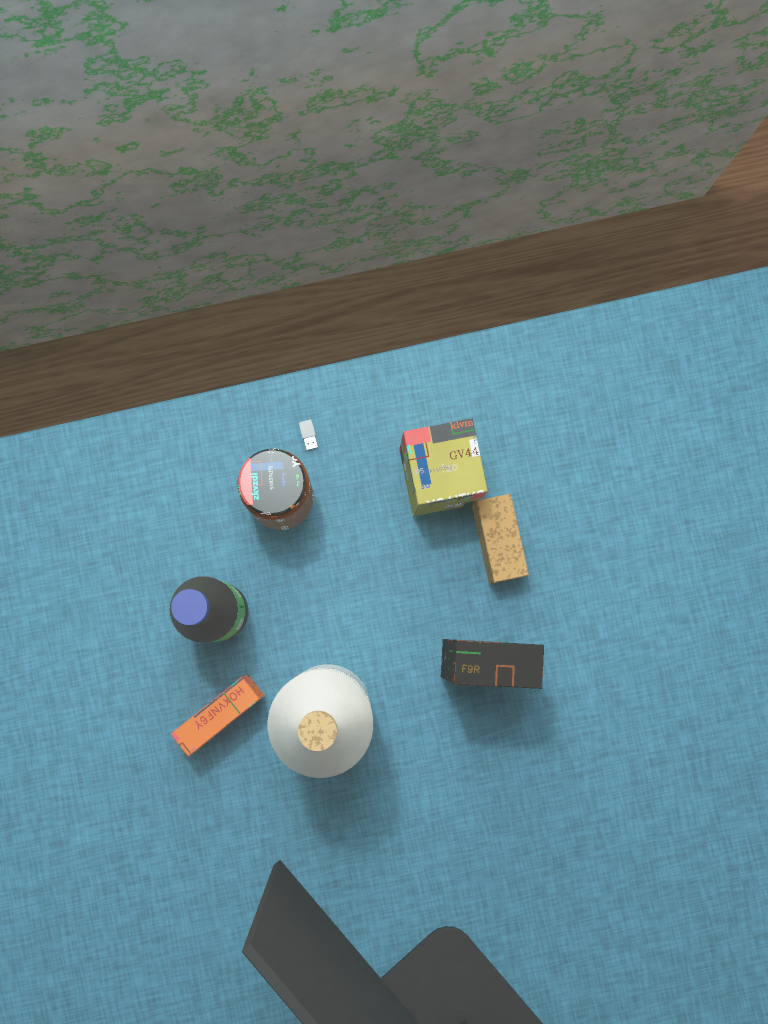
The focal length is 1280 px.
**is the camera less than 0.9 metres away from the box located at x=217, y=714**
No

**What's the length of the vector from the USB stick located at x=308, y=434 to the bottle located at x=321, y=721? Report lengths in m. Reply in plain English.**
0.41 metres

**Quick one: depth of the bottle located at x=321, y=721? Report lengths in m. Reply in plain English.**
The depth is 0.99 metres.

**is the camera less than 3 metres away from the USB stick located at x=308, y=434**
Yes

